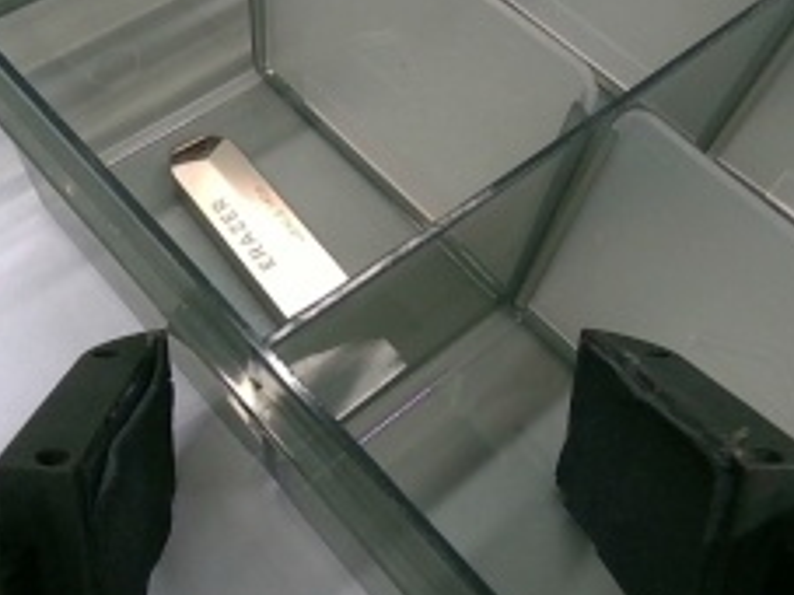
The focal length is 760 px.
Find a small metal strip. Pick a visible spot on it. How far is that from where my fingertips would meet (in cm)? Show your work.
Where the fingertips would meet: at (394, 435), depth ≈ 11.2 cm
Small metal strip: at (292, 271), depth ≈ 11.5 cm
Ahead = object depth - fingertip depth = 11.5 - 11.2 = 0.3 cm
Right of the fingertips ≈ -1.5 cm
Down from the fingertips ≈ -2.5 cm
Total distance = √(ahead² + right² + down²) = √(0.3² + (-1.5)² + (-2.5)²) = 2.9 cm
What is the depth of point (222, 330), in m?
0.071
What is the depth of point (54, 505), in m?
0.061
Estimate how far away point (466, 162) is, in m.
0.108
